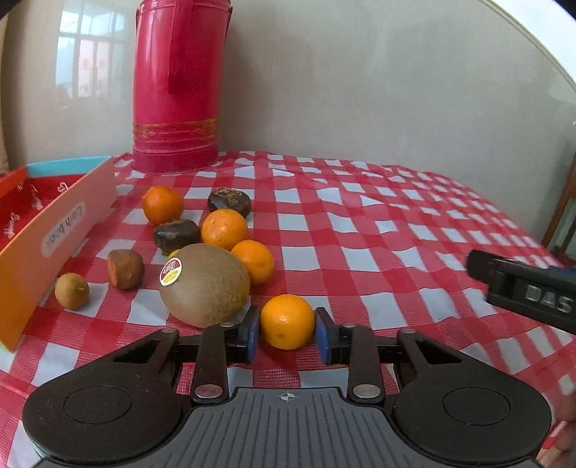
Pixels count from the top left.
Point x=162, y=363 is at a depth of 3 inches.
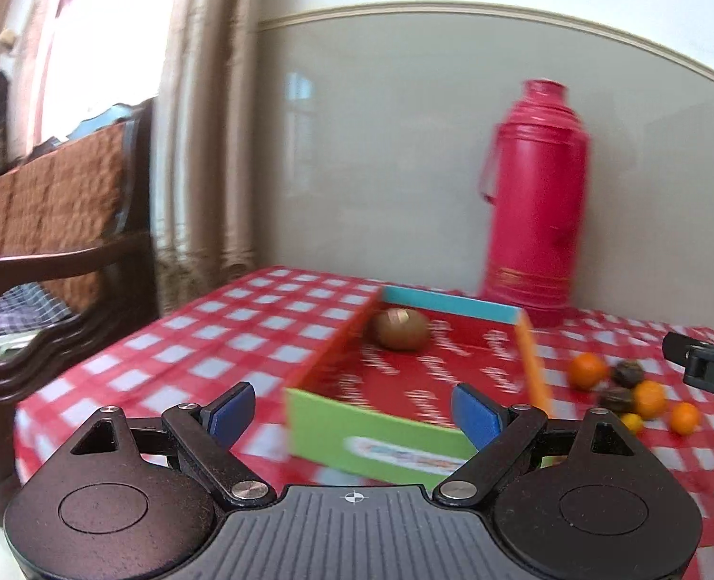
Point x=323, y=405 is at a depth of 8 inches.
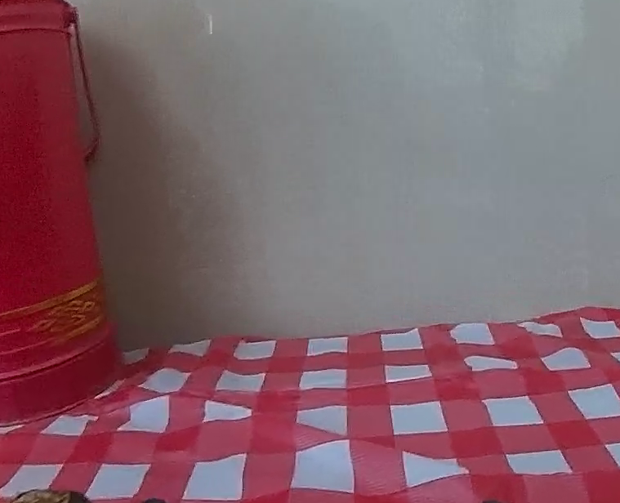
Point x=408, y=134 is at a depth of 19 inches.
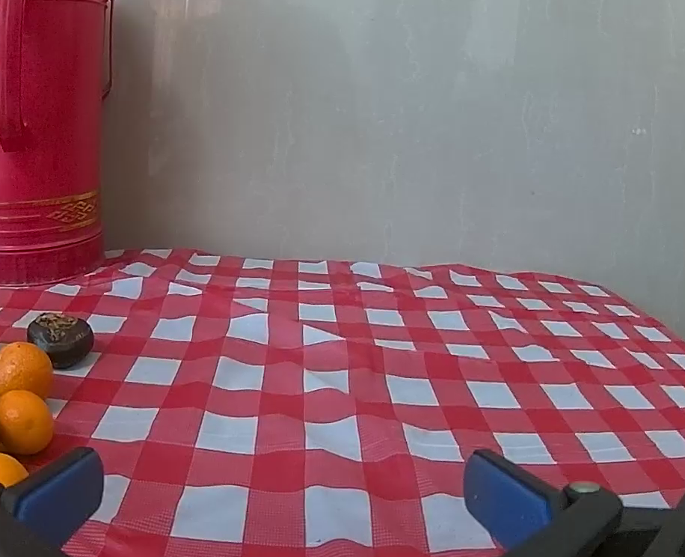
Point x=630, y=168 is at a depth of 25 inches.
